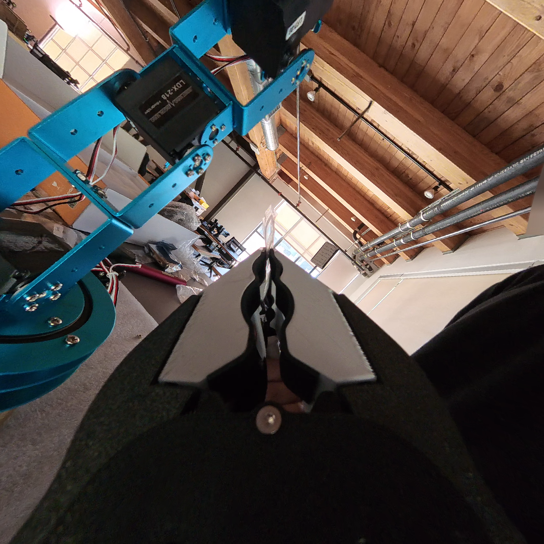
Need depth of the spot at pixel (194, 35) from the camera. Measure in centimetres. Somewhere near 13.3 centimetres.
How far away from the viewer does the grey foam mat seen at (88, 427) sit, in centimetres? It's roughly 5.4 centimetres from the lens.
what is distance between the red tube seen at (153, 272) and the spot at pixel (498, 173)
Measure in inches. Roughly 98.1 inches.
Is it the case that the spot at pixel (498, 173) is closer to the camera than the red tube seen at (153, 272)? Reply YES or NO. NO
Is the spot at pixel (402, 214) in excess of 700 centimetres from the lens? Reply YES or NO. NO
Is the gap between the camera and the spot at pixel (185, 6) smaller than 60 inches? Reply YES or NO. NO
